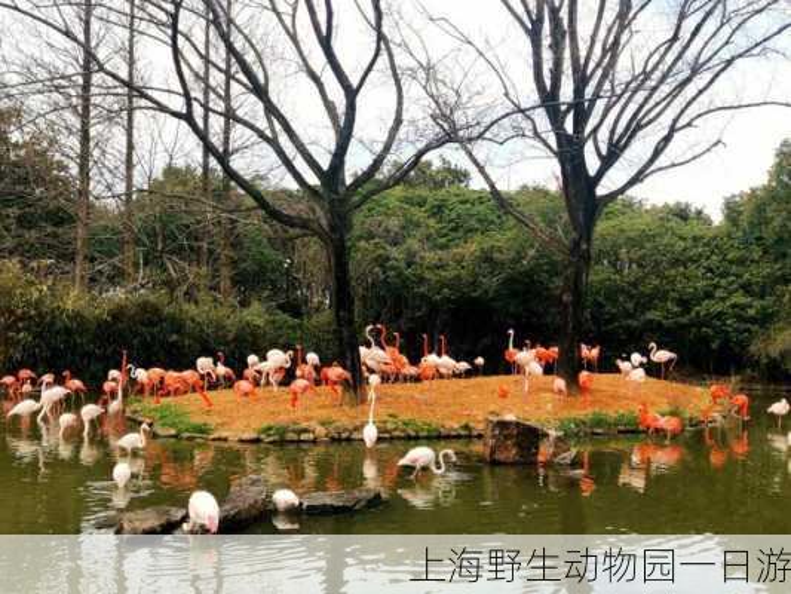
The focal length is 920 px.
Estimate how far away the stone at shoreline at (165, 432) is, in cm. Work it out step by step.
Edges: (152, 431), (178, 433)
Real size ≈ 34.5 cm
Size in the image = √((178 − 152)² + (433 − 431)²) = 26 px
Distance from the camera = focal length × real size ÷ size in the image = 920 × 34.5 ÷ 26 = 1220.8 cm
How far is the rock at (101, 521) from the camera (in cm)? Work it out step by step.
Edges: (83, 523), (119, 522)
Real size ≈ 27.3 cm
Size in the image = √((119 − 83)² + (523 − 522)²) = 36 px
Distance from the camera = focal length × real size ÷ size in the image = 920 × 27.3 ÷ 36 = 697.7 cm
